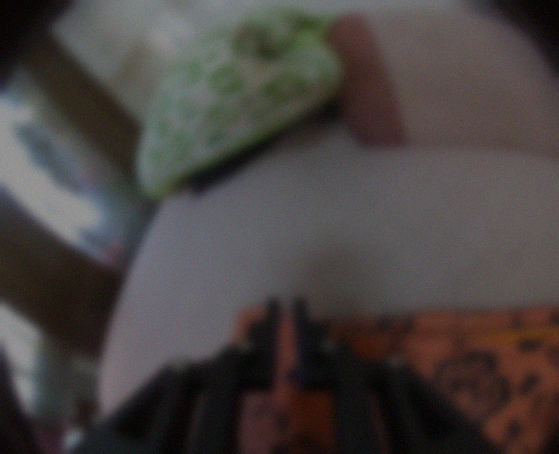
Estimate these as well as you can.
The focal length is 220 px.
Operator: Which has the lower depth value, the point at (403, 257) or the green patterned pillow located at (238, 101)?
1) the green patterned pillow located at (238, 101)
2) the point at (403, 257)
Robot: 2)
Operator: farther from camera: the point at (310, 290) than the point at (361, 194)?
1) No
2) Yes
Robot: 1)
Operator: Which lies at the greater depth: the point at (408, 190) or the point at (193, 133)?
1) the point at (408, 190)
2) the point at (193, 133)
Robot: 2)
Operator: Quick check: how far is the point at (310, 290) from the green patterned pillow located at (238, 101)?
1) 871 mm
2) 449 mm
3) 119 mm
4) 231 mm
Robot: 4)
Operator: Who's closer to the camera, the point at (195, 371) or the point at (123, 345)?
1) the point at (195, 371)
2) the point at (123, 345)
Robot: 1)
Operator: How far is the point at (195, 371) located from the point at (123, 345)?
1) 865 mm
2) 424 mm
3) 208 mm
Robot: 2)
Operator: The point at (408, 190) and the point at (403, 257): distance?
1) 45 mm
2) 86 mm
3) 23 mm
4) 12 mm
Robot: 2)
